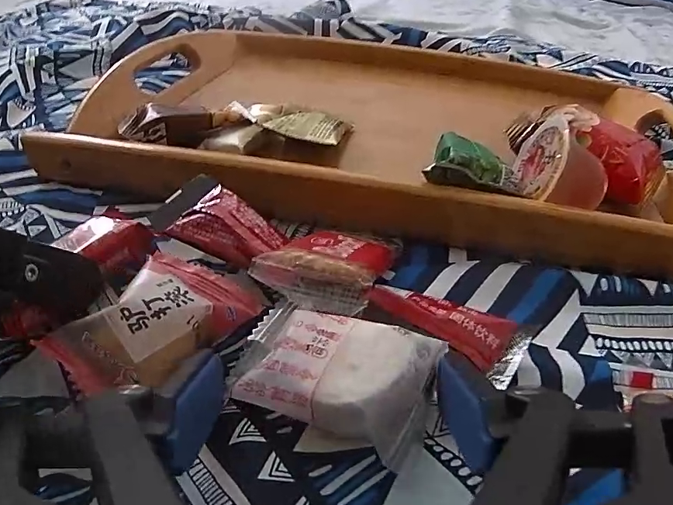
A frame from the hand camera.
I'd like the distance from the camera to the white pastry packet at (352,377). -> 14.1cm.
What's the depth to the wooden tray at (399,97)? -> 39.5cm.
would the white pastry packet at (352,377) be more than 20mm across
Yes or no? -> Yes.
